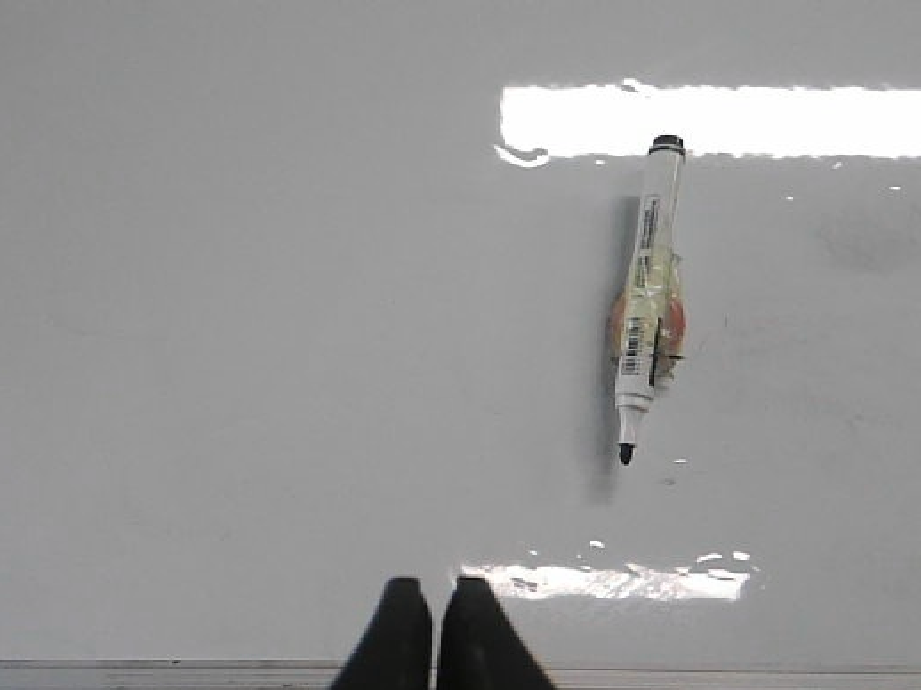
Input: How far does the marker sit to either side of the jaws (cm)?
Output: Just about 8.7 centimetres to the right.
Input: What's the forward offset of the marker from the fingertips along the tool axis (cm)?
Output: About 23.9 centimetres along the axis.
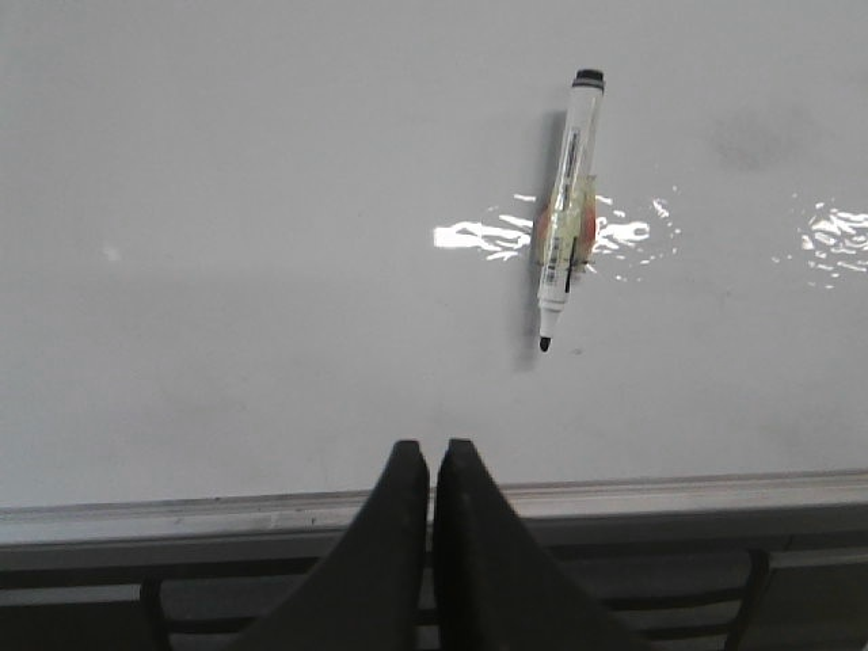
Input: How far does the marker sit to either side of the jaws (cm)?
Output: Just about 6.6 centimetres to the right.
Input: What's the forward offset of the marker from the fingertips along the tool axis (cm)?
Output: About 20.6 centimetres along the axis.
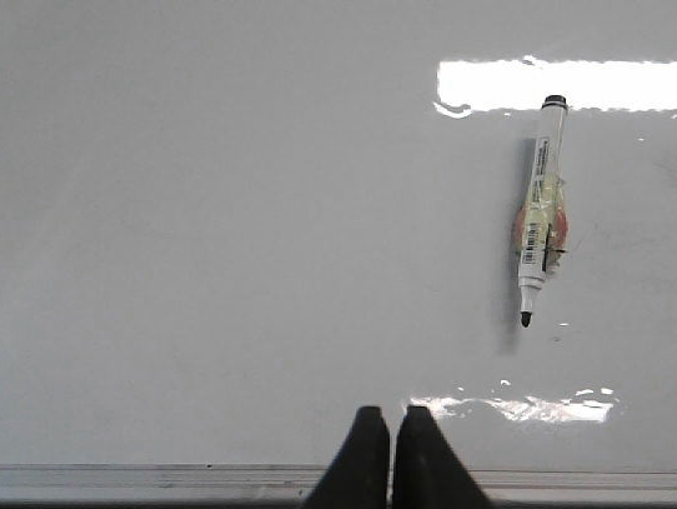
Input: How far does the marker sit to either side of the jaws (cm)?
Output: Just about 8.3 centimetres to the right.
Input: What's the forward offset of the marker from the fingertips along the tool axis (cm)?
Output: About 22.2 centimetres along the axis.
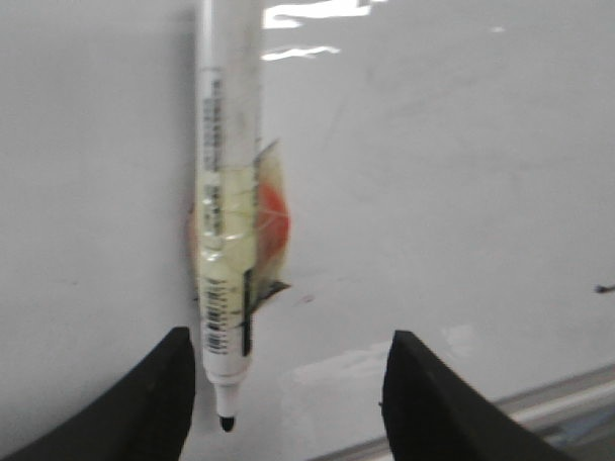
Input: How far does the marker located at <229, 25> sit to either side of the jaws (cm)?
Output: Just about 1.3 centimetres to the left.
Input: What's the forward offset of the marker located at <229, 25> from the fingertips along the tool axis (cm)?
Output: About 2.1 centimetres along the axis.
